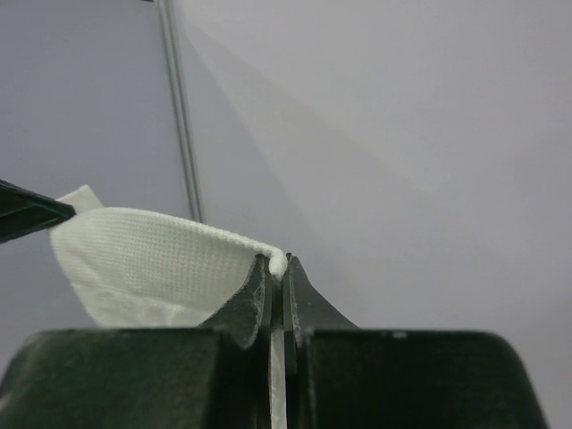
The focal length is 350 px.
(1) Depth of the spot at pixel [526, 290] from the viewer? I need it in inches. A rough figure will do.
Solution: 21 inches
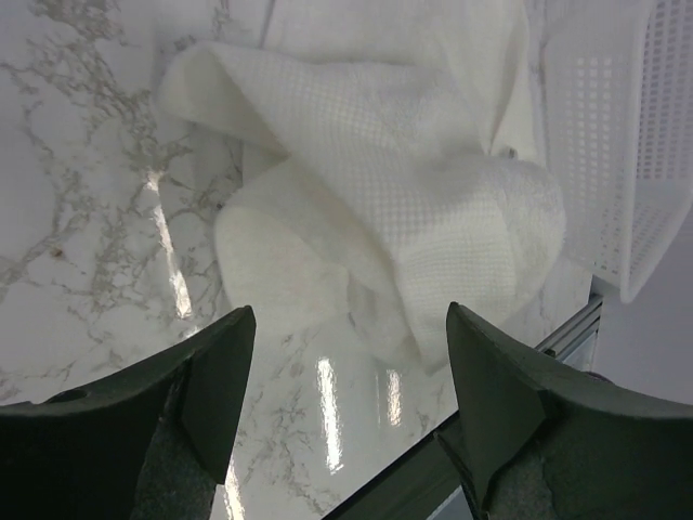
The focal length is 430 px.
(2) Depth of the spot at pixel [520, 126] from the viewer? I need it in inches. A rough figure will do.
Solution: 17 inches
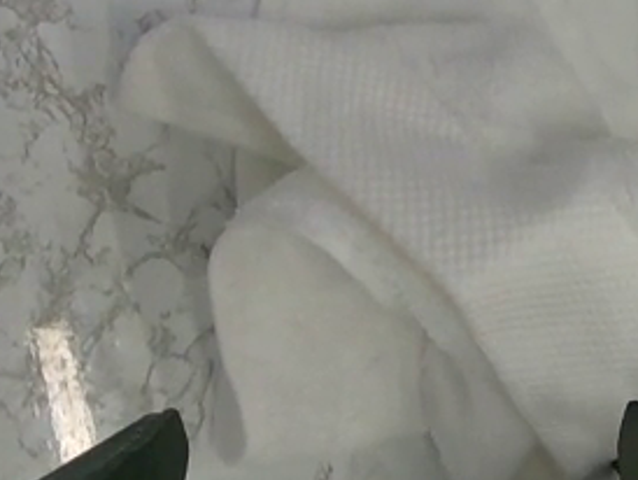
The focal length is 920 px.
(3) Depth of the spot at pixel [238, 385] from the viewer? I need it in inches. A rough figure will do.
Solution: 13 inches
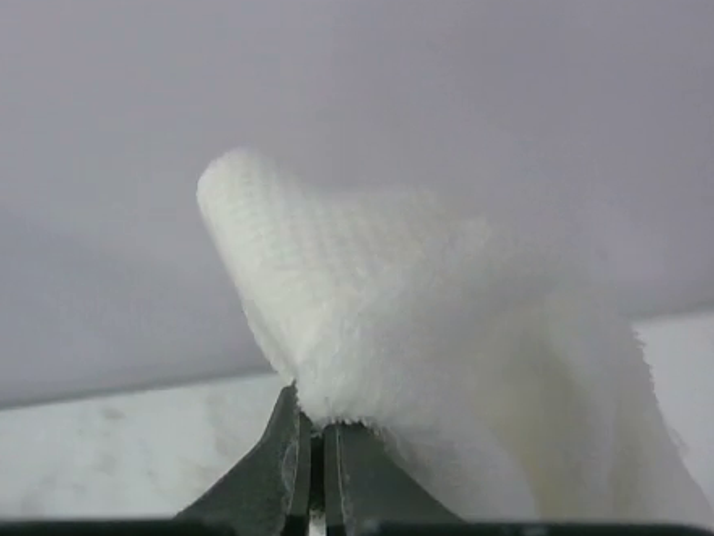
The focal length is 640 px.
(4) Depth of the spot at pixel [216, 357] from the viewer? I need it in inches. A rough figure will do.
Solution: 30 inches
